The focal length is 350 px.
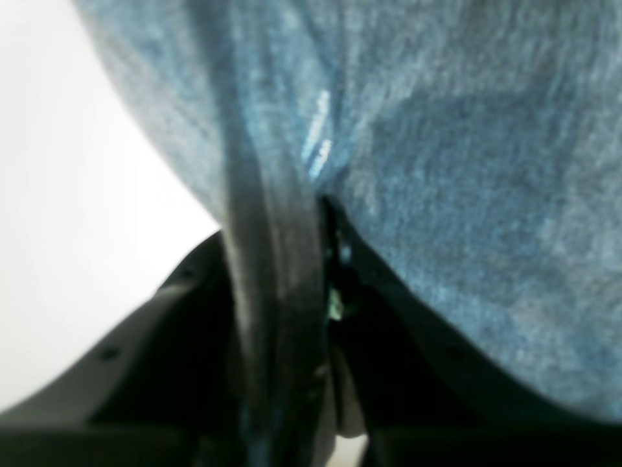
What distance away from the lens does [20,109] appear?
111 millimetres

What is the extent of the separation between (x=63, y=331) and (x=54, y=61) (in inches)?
4.33

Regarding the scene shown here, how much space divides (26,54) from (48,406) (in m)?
0.112

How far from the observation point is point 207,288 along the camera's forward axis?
8.0 cm

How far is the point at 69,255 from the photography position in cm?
13.2

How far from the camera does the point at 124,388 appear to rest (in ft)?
0.174

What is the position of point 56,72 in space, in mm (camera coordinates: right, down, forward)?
(-81, -51, 107)

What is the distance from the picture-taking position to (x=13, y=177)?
12.0 cm

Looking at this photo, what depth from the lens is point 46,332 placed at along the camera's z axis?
149mm

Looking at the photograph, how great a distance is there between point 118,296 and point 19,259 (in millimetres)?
42

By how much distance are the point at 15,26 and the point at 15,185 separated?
53 millimetres

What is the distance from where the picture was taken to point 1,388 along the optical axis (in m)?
0.170

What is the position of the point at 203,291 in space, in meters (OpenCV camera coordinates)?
(-0.024, 0.013, 0.078)

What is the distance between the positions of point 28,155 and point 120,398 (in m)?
0.109

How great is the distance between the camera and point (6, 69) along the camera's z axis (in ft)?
0.349

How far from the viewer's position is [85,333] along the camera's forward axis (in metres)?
0.148

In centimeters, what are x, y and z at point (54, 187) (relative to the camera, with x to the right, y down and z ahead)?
(-9.3, -1.7, 12.1)
